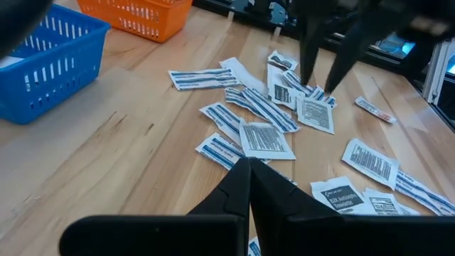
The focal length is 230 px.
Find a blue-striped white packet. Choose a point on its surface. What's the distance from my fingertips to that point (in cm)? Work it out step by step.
Where the fingertips would meet: at (250, 170), depth ~ 11.0 cm
Blue-striped white packet: at (209, 78), depth ~ 29.7 cm
Ahead = object depth - fingertip depth = 29.7 - 11.0 = 18.7 cm
Right of the fingertips ~ -3.5 cm
Down from the fingertips ~ -8.6 cm
Total distance = sqrt(ahead**2 + right**2 + down**2) = sqrt(18.7**2 + (-3.5)**2 + (-8.6)**2) = 20.9 cm
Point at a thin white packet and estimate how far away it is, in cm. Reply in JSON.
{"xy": [264, 143], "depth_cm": 23.3}
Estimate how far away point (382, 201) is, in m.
0.207
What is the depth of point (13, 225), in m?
0.129
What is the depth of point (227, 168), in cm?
19.8
